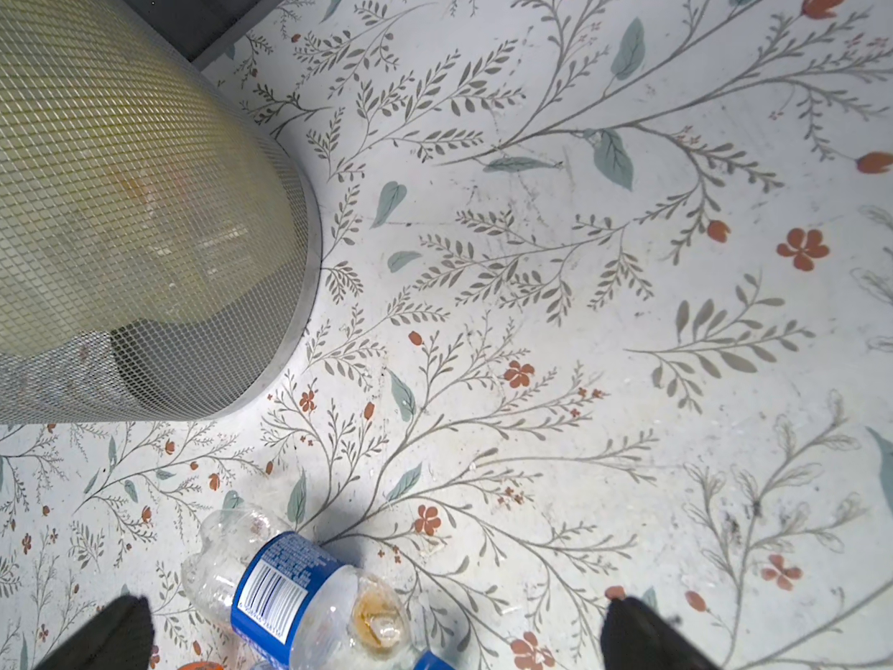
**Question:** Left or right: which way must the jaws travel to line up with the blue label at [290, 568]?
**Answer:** left

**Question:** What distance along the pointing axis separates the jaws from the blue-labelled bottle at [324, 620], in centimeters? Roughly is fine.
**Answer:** 9

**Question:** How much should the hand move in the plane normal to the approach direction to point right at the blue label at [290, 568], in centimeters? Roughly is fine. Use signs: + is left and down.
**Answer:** [+5, +12]

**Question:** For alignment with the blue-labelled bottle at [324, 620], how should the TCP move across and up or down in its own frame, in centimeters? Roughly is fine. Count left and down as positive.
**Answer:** [+3, +12]

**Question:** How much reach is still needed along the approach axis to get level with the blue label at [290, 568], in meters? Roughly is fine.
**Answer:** 0.11

